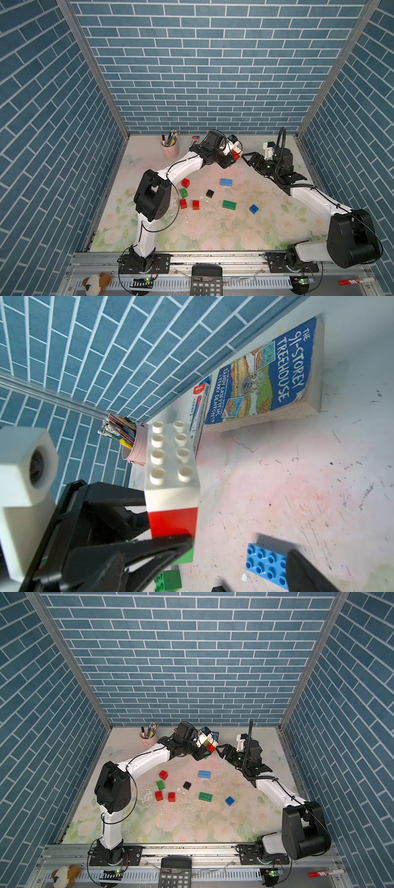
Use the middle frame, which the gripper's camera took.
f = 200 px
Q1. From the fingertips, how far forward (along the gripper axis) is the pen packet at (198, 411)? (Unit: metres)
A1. 0.404 metres

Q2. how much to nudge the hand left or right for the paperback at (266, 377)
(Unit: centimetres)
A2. right: 10.3 centimetres

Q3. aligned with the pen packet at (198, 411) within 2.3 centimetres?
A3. no

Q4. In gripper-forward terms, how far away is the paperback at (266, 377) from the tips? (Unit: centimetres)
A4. 26.9 centimetres

